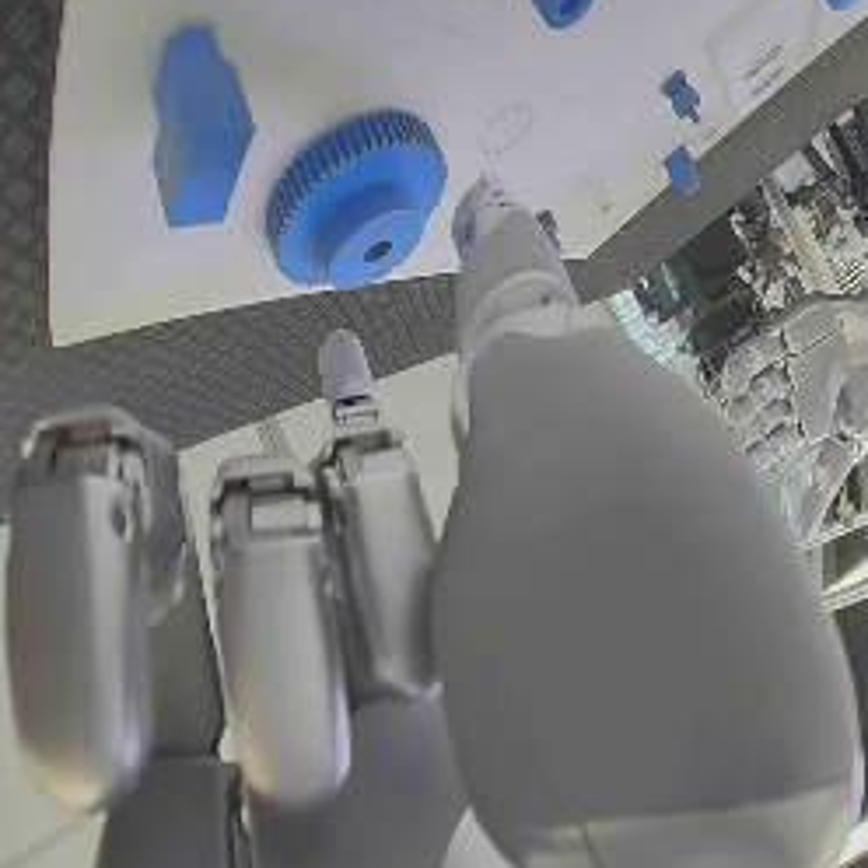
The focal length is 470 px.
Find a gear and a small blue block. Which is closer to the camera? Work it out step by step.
Gear: pixel (355, 201), depth ≈ 12.8 cm
Small blue block: pixel (197, 127), depth ≈ 6.5 cm
Depths: 6.5 < 12.8
Answer: small blue block
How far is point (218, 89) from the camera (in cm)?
6.9
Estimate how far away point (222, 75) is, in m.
0.070
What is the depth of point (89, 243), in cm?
9.5
